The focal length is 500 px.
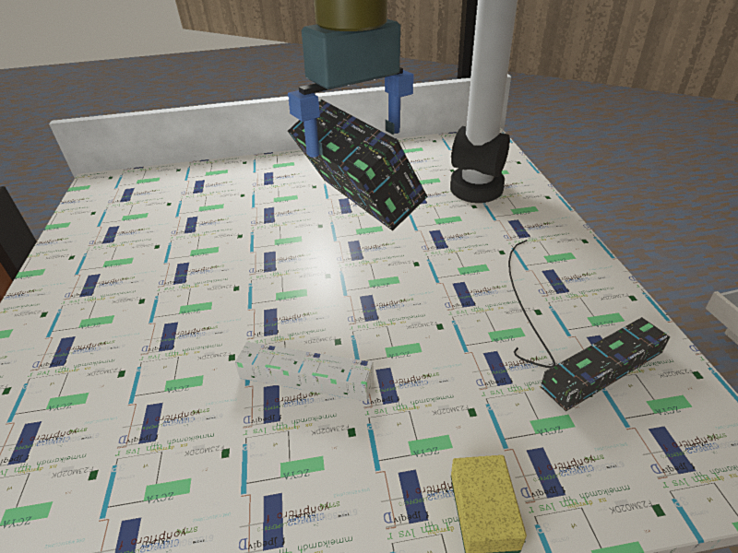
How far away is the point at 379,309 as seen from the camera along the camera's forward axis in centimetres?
83.9

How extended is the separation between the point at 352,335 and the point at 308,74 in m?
0.404

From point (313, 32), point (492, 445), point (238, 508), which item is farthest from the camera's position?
point (492, 445)

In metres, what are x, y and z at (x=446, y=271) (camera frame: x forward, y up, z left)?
(0.907, 0.009, -0.140)

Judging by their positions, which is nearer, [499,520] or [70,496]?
[499,520]

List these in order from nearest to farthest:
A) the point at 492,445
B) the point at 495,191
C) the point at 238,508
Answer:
the point at 238,508 → the point at 492,445 → the point at 495,191

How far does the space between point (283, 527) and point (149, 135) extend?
1014mm

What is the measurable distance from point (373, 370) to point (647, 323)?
1.337ft

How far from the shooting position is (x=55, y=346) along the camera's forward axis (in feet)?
2.648

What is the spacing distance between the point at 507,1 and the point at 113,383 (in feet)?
2.892

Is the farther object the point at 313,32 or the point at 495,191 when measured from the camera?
the point at 495,191

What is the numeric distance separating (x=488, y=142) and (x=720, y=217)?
173.7cm

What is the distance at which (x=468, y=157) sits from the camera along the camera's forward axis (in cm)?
103.1

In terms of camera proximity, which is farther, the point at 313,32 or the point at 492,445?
the point at 492,445

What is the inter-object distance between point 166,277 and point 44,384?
0.264 metres

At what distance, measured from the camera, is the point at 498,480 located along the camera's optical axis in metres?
0.560

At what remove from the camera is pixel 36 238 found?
7.530ft

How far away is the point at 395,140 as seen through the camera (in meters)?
0.536

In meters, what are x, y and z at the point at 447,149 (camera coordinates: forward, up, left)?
(1.276, 0.322, -0.200)

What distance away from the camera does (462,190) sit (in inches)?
42.07

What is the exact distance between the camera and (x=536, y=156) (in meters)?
2.687

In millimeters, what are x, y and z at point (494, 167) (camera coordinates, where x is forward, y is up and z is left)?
(1014, 220, -254)

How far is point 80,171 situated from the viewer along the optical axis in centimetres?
126.3
